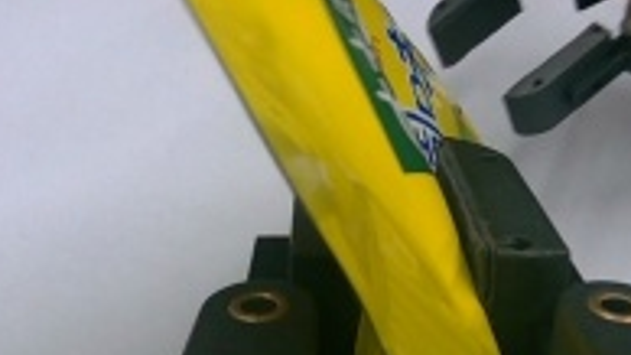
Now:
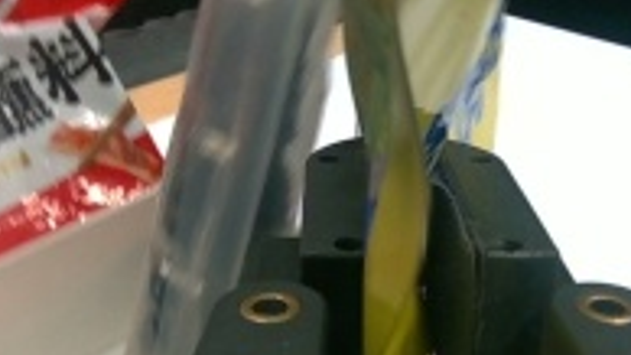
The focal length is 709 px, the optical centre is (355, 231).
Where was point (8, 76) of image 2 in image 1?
out of view
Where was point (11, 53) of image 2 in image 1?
out of view
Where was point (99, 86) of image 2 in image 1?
out of view
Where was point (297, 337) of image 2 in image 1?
on the gripper
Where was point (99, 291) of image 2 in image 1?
out of view
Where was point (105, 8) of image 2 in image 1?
out of view
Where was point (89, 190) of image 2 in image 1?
out of view
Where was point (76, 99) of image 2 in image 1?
out of view
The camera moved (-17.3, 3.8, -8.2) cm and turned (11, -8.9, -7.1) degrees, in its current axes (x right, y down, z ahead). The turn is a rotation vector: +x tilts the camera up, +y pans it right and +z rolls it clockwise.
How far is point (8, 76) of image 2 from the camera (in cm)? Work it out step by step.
Match in image 1: out of view, so can't triangulate
Depth by eye ≈ 25.1 cm
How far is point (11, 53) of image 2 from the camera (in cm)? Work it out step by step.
Match in image 1: out of view, so can't triangulate
Depth by eye ≈ 25.0 cm
